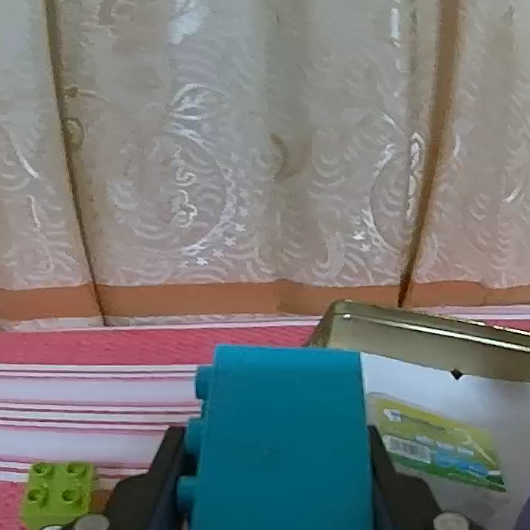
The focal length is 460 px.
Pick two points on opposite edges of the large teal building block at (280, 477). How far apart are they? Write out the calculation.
Actual span ≈ 3.8 cm
Edge pixels: (195, 480), (371, 475)
Span in the image = √((371 - 195)² + (480 - 475)²) = 176 px
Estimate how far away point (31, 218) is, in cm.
31.7
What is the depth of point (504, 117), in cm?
32.3
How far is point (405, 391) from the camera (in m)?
0.292
